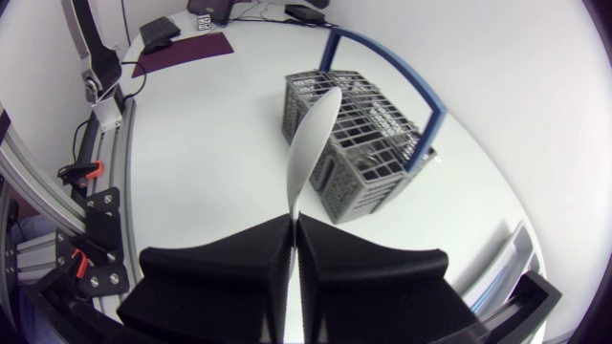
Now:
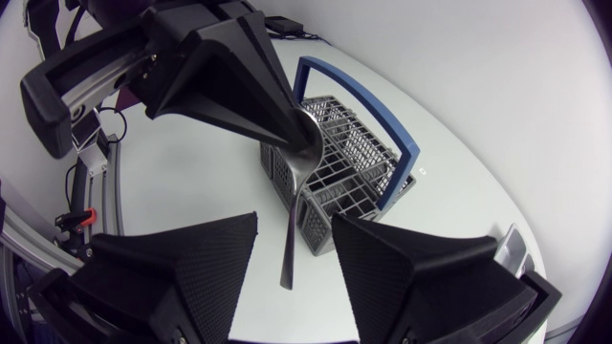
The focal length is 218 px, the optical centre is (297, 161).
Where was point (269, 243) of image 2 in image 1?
[286, 206]
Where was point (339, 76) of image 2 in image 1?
[373, 43]
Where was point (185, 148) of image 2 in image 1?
[204, 111]
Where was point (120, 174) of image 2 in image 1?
[134, 132]
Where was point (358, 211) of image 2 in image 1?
[386, 170]
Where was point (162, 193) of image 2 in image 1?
[176, 151]
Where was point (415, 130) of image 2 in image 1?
hidden
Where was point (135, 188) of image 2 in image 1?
[148, 146]
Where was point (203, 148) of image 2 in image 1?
[223, 112]
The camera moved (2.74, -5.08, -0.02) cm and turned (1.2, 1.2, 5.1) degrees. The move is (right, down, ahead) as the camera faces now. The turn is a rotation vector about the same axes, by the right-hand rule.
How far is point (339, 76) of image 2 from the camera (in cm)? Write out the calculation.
Match in image 1: (373, 43)
Lens distortion: too large to triangulate
Depth by eye ≈ 23.1 cm
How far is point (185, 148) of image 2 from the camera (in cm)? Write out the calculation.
Match in image 1: (204, 111)
Lens distortion: too large to triangulate
Depth by eye ≈ 42.4 cm
